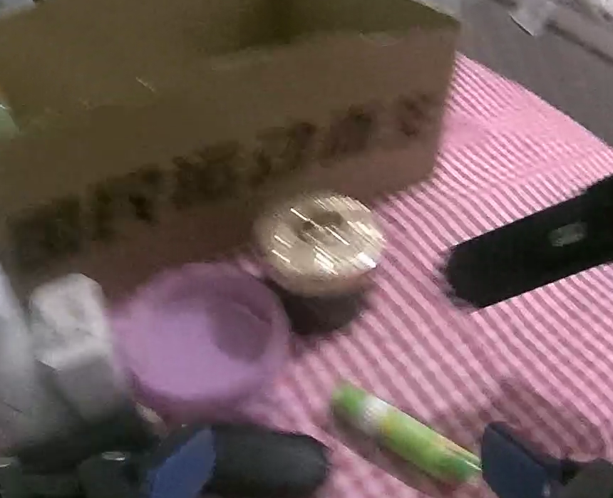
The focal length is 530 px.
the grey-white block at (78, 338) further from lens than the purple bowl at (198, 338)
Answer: No.
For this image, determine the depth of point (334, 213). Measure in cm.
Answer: 25.0 cm.
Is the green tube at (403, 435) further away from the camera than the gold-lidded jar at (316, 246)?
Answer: No.
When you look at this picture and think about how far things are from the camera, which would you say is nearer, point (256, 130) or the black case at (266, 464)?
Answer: The black case at (266, 464).
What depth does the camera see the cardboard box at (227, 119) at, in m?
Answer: 0.236 m.
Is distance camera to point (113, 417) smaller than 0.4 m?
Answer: Yes.
